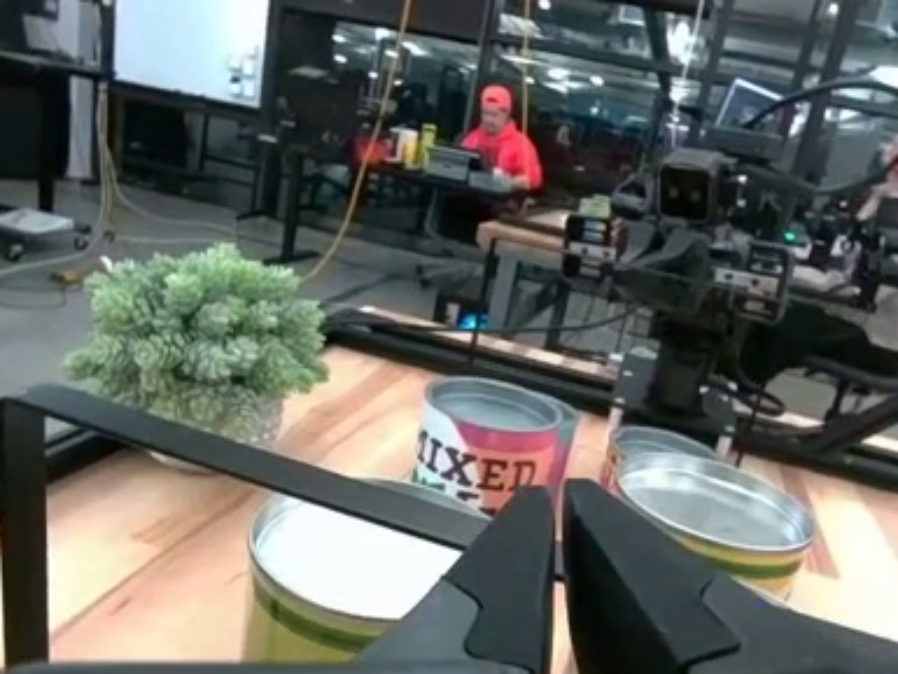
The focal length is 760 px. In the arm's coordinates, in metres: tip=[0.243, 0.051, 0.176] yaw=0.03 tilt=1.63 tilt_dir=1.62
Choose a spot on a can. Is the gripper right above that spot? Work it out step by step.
Can: pixel (488, 425)
Going straight down, the gripper lands: below the picture
Offset right in the picture ≈ -0.002 m
Offset up in the picture ≈ 0.144 m
Picture right, in the arm's axes = (cos(yaw), sin(yaw)) = (cos(0.03), sin(0.03)) = (1.000, 0.030)
Picture up, in the arm's axes = (-sin(yaw), cos(yaw)) = (-0.030, 1.000)
Move = offset right * picture right + offset up * picture up = -0.002 * (1.000, 0.030) + 0.144 * (-0.030, 1.000) = (-0.006, 0.144) m
Target = tip + move = (0.243, 0.051) + (-0.006, 0.144) = (0.237, 0.195) m
Distance to move = sqrt((-0.006)^2 + 0.144^2) = 0.144 m
Lined up (within 0.02 m)? 0.144 >= 0.02, so no
